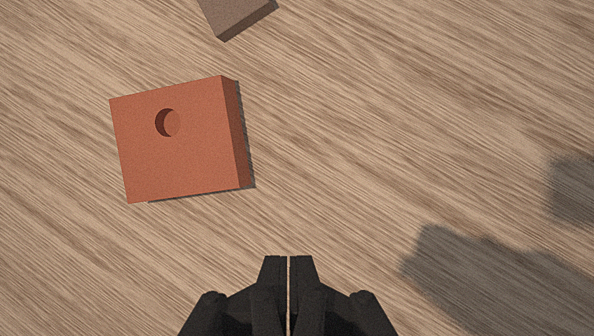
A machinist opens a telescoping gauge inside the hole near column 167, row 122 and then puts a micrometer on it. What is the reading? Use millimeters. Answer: 30
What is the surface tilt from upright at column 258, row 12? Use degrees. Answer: 1
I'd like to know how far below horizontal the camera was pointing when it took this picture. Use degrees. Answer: 78
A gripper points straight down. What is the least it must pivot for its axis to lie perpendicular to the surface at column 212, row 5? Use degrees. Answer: 0
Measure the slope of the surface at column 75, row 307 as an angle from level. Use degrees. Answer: 0
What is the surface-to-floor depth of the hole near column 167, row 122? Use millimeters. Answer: 15
